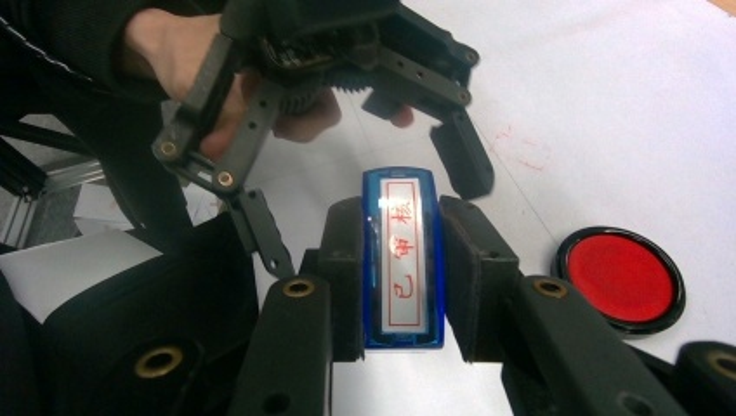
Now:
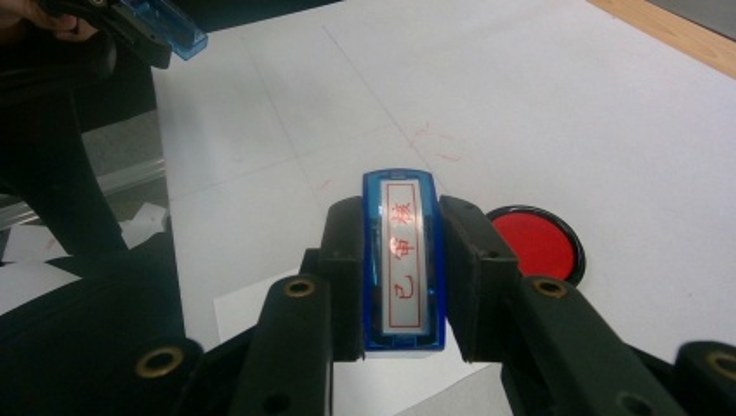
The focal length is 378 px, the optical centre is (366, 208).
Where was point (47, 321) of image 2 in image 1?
[134, 295]
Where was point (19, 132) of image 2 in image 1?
[110, 108]
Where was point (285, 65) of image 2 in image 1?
hidden
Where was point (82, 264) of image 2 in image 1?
[158, 238]
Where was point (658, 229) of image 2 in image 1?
out of view
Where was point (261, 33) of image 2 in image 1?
hidden
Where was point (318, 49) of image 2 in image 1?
hidden
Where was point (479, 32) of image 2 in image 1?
[570, 27]
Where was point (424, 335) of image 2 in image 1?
on the gripper
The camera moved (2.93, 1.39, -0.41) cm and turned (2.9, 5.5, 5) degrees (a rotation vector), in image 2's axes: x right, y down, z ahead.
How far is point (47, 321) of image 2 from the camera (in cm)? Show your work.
In image 1: (134, 295)
Lens distortion: small
Corrected for the turn = (134, 295) rotated by (-2.9, -5.5, -5) degrees = (87, 345)
Disparity in x = 87 - 47 = 40 px
Pixels from centre = 87 - 366 = -279 px
Depth = (focal length * move right - pixels from centre * move ahead) / disparity = (378 * 2.93 - (-279) * (-0.41)) / 40 = (1107.54 - 114.39) / 40 = 993.15 / 40 = 24.8 cm
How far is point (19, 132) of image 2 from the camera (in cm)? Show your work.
In image 1: (110, 108)
Lens distortion: small
Corrected for the turn = (110, 108) rotated by (-2.9, -5.5, -5) degrees = (49, 147)
Disparity in x = 49 - 19 = 30 px
Pixels from centre = 49 - 366 = -317 px
Depth = (focal length * move right - pixels from centre * move ahead) / disparity = (378 * 2.93 - (-317) * (-0.41)) / 30 = (1107.54 - 129.97) / 30 = 977.57 / 30 = 32.6 cm
